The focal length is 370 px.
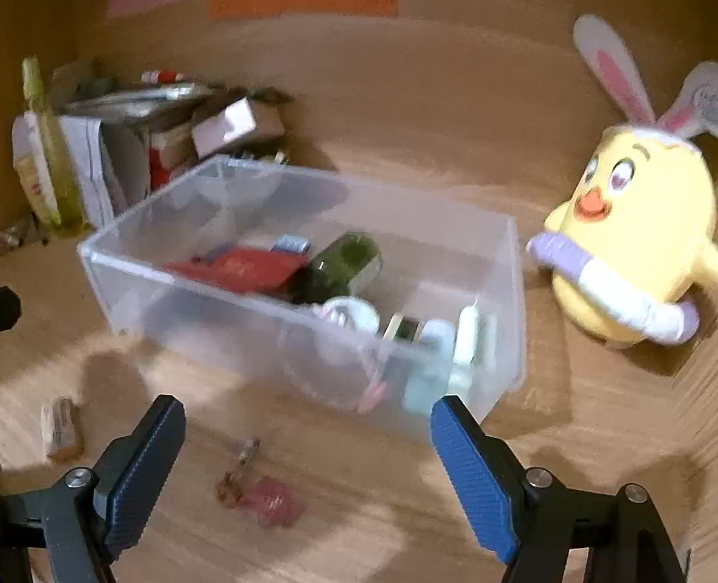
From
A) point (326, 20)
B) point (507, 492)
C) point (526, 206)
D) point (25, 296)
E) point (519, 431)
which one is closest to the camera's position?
point (507, 492)

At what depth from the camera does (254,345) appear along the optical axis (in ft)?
0.612

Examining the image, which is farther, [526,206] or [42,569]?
[526,206]

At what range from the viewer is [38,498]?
49mm

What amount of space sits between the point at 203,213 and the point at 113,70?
32.6 centimetres

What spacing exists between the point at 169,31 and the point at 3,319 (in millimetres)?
411

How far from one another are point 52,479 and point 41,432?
3.8cm

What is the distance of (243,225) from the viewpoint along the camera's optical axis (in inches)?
13.34

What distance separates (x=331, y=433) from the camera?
0.198 metres

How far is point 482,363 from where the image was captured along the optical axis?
222 mm

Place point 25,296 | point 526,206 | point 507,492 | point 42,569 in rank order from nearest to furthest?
point 507,492, point 42,569, point 25,296, point 526,206

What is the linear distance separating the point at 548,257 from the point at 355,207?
15.4 cm

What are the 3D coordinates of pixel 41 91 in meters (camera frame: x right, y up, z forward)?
(-0.309, 0.213, 0.233)

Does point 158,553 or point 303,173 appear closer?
point 158,553

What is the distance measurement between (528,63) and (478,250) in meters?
0.191

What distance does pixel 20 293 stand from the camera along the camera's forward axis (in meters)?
0.254

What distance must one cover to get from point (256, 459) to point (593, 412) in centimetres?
22.6

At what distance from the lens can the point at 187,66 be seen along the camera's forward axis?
0.358 meters

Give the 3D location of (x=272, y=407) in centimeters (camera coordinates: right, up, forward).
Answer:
(-4.9, -6.8, 20.6)

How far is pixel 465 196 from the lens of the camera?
1.236 ft

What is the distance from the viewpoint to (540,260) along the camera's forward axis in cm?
26.8

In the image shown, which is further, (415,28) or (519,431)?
(415,28)

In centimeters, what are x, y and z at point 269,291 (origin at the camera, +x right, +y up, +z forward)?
(-5.0, 0.0, 20.7)
